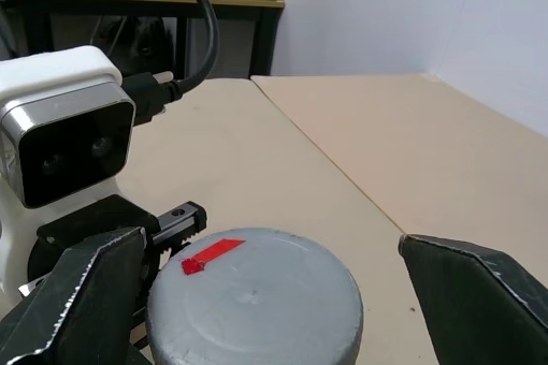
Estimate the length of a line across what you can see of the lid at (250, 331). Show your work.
Real size ≈ 4.4 cm
Edge pixels: (146, 321), (360, 343)
Apparent size = √((360 − 146)² + (343 − 321)²) = 215 px
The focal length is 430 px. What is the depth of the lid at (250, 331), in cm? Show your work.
Depth = focal length × real size ÷ apparent size = 430 × 4.4 ÷ 215 = 8.8 cm
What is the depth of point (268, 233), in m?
0.109
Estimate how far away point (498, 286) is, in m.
0.069
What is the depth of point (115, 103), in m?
0.135
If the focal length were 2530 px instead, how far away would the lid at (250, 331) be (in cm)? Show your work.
Depth = focal length × real size ÷ apparent size = 2530 × 4.4 ÷ 215 = 51.8 cm
